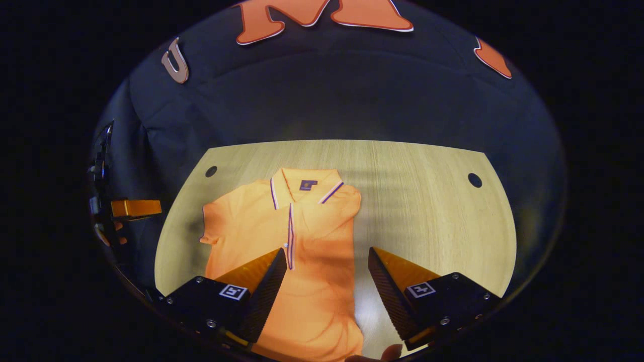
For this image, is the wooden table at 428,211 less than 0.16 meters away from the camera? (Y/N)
N
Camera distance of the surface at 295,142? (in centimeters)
Approximately 49.7 centimeters.
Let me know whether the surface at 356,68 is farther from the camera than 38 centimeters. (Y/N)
N
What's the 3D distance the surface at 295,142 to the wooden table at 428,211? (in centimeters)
That's roughly 43.5 centimeters.
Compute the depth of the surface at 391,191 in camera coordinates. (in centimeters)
Somewhere near 33.7 centimeters.
